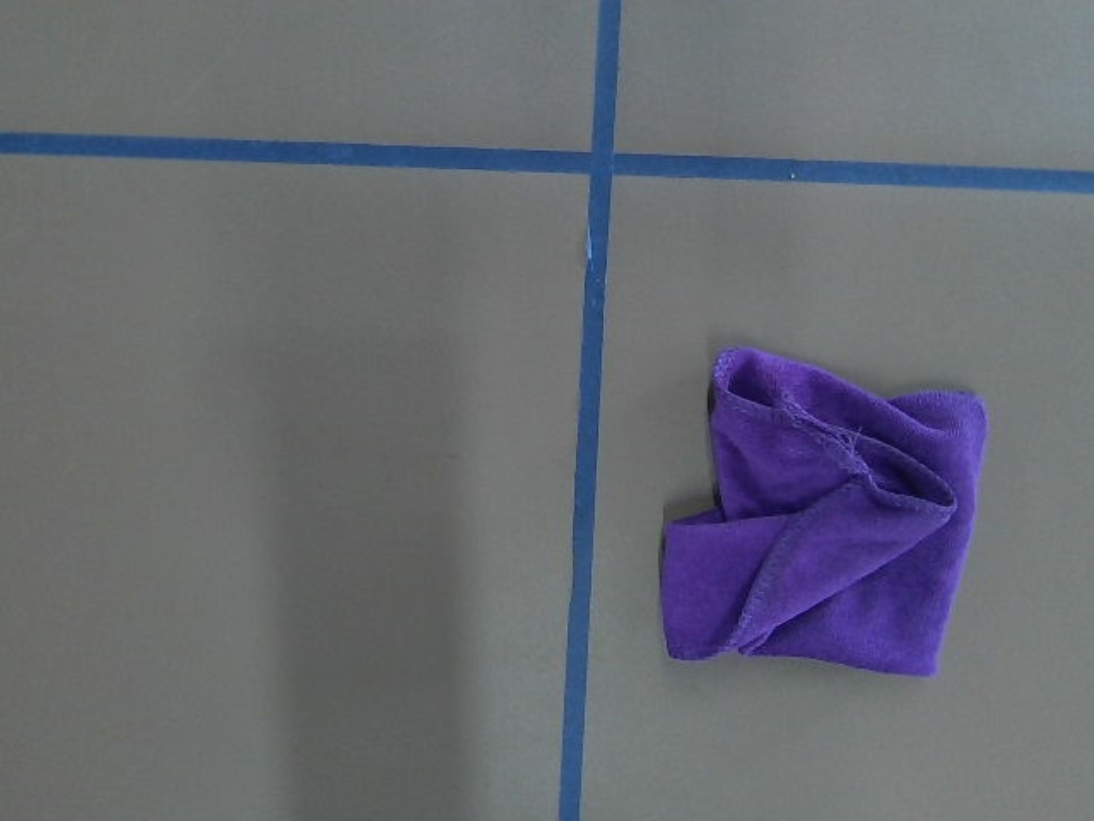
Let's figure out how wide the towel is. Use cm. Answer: 10.8cm
